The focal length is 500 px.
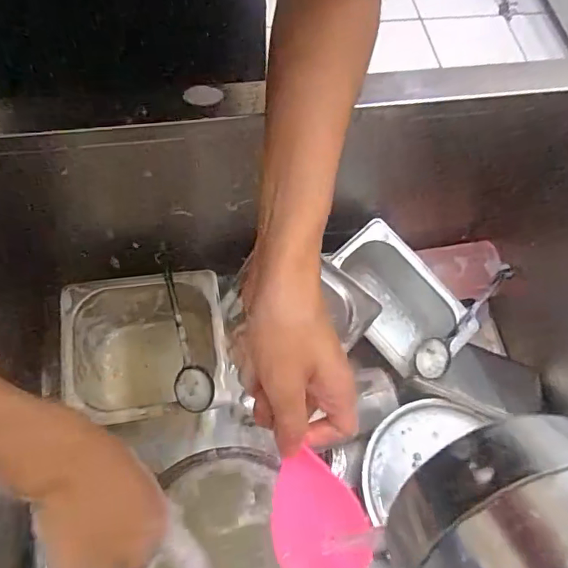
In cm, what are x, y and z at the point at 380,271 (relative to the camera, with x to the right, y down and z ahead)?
(12.7, -1.7, 66.4)

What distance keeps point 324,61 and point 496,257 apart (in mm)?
423

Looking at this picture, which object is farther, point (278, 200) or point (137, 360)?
point (137, 360)

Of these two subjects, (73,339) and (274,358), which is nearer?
(274,358)

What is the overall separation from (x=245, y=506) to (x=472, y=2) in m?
2.131

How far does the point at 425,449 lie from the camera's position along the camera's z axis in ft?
1.830

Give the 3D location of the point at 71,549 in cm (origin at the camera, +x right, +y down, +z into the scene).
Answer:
(-13.8, 17.2, 32.3)

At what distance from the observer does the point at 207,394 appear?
53.7 centimetres

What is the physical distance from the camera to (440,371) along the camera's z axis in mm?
573

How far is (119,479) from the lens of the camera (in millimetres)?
356

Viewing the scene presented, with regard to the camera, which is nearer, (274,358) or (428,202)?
(274,358)

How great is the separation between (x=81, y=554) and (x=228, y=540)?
0.235m

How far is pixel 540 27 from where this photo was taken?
1.865 metres

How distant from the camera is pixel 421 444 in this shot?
0.559 meters

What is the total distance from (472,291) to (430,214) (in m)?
0.163

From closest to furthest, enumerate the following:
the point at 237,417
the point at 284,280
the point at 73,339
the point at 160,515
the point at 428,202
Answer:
the point at 284,280, the point at 160,515, the point at 73,339, the point at 237,417, the point at 428,202

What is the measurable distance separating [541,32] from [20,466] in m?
2.177

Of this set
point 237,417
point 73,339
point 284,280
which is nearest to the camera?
point 284,280

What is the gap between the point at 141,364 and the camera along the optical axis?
63.8cm

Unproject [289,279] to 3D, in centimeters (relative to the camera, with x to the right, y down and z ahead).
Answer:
(0.4, -0.3, 31.7)

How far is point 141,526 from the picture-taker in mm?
352

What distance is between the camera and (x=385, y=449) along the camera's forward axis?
55.7 centimetres

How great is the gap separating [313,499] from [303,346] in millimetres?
112
